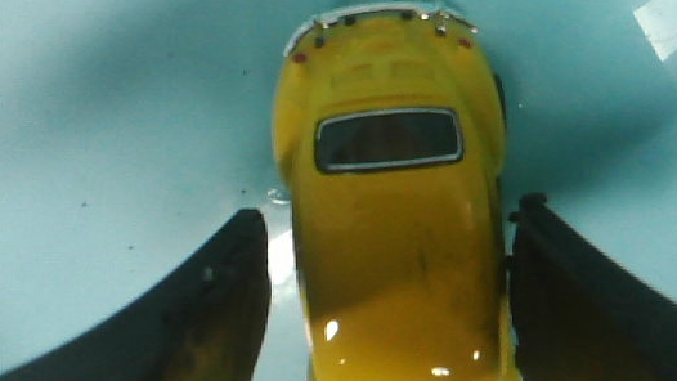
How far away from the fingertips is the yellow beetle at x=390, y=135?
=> The gap is 2.8 centimetres.
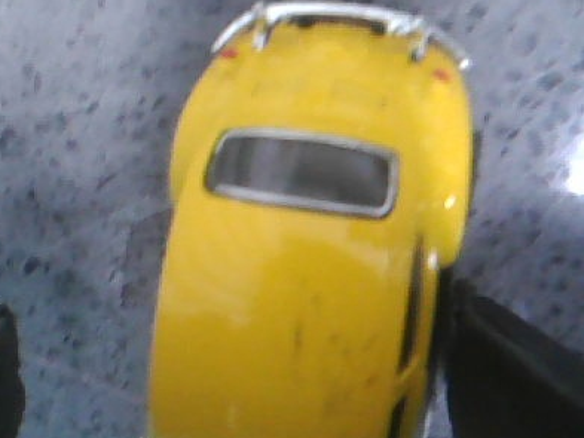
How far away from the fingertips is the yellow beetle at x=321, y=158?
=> The gap is 4.4 centimetres.
